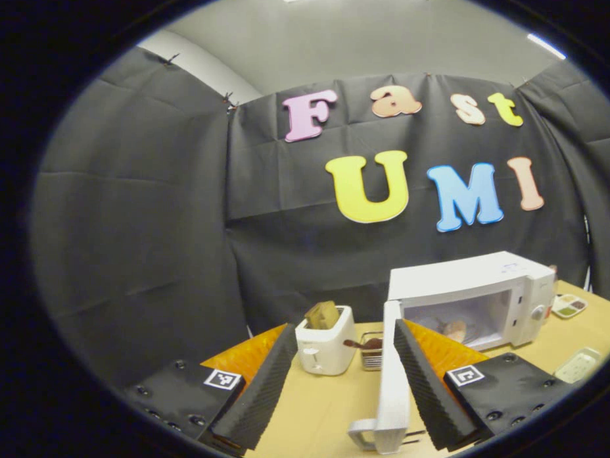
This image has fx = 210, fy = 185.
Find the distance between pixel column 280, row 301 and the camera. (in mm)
864 millimetres.
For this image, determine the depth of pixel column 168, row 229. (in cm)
65.3 centimetres.
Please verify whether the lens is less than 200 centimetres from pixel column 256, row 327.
Yes.
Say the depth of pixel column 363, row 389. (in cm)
37.5 centimetres.
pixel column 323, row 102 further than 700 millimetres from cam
Yes.
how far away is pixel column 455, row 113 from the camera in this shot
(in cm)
72.7 centimetres.
